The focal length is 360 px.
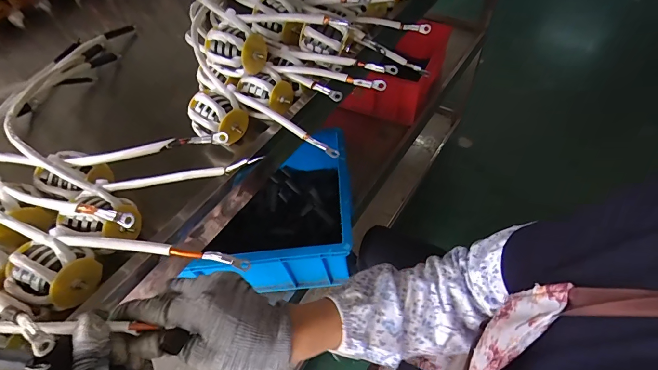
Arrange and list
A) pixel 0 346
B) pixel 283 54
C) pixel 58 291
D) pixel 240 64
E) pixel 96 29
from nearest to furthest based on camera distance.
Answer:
pixel 0 346
pixel 58 291
pixel 240 64
pixel 283 54
pixel 96 29

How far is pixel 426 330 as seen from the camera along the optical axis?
341mm

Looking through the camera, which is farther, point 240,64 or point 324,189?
point 324,189

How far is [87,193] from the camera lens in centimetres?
34.1

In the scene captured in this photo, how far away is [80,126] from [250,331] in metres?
0.42

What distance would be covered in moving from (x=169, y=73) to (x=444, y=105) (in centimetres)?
129.1

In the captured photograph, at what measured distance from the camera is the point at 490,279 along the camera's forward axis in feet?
1.08

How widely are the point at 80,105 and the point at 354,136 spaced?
0.60m

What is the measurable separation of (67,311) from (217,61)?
28.5 centimetres

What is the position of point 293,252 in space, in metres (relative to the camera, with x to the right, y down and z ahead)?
(-0.060, 0.113, 0.592)

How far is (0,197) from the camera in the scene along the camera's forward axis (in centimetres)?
33.3

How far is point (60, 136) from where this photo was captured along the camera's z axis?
0.50 metres

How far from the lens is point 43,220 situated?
1.119ft

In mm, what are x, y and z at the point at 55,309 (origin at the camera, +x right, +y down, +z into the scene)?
(-230, 104, 299)

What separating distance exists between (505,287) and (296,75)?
318mm

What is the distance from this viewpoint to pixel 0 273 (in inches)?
11.88

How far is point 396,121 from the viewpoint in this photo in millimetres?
1002

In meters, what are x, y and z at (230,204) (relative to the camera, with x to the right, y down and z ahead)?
(-0.200, 0.039, 0.720)

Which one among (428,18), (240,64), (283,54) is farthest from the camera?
(428,18)

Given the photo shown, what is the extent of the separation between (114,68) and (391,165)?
673 millimetres

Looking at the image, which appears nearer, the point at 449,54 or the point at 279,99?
the point at 279,99

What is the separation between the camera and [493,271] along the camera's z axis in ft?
1.07

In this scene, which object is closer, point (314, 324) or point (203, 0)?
point (314, 324)
